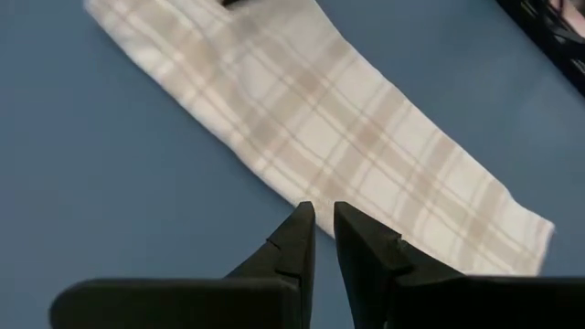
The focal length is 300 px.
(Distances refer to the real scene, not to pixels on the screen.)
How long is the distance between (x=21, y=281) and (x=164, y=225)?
8.9cm

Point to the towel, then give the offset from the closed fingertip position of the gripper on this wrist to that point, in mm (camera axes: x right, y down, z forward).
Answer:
(302,109), offset (-3, -76, 182)

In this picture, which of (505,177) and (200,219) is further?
(505,177)

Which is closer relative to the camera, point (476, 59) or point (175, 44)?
point (175, 44)

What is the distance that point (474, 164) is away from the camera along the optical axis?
1.150 ft

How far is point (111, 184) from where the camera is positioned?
0.220 metres

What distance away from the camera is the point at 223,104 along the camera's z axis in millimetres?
263

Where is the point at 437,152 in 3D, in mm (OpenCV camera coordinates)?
(160, -17, 332)

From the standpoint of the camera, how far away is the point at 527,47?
47.8cm

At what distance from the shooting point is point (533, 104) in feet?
1.462

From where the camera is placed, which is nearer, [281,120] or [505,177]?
[281,120]

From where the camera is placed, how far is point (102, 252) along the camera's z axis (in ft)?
0.677

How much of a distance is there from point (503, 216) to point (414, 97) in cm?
17.4

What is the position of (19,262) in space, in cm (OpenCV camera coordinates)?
(-17.7, 6.1, 18.9)

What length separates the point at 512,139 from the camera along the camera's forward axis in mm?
406

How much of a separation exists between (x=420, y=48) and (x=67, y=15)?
0.383 m

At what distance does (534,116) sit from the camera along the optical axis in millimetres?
439

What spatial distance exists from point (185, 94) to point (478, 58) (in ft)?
1.358
